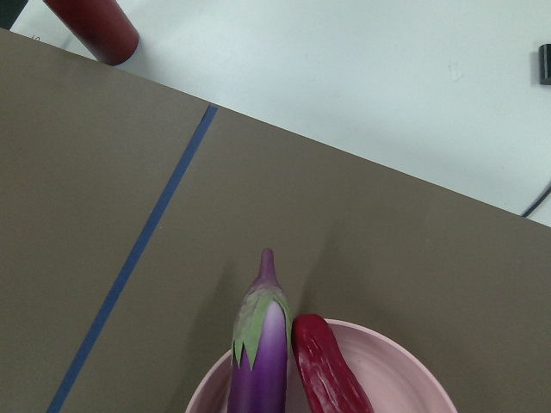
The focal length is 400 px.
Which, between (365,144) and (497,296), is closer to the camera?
(497,296)

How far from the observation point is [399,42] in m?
0.470

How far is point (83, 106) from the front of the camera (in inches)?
15.44

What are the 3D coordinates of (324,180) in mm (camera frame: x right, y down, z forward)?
(41, -24, 340)

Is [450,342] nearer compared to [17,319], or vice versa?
[450,342]

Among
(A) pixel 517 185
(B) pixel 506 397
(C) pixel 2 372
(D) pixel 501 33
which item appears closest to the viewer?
(B) pixel 506 397

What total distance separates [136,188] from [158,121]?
67 mm

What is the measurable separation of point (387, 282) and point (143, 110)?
0.271 meters

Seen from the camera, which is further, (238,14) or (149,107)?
(238,14)

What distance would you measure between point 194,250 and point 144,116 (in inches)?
5.53

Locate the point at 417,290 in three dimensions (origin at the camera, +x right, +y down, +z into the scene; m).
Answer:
(0.109, 0.063, 0.309)

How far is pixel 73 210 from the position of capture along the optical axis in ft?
1.202

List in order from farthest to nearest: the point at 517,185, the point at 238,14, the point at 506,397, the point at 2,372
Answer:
the point at 238,14
the point at 517,185
the point at 2,372
the point at 506,397

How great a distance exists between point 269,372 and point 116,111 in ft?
0.971

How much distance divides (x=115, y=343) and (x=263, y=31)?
39.1 centimetres

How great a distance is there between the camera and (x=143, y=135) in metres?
0.375

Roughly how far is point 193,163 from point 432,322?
238 mm

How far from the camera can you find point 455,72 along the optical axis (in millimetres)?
451

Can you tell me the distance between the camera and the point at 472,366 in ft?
0.956

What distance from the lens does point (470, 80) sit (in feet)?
1.465

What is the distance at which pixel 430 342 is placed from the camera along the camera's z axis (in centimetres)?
29.9

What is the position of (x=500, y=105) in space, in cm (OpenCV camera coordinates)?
(24.5, -11.3, 43.5)

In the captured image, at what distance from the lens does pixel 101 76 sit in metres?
0.398
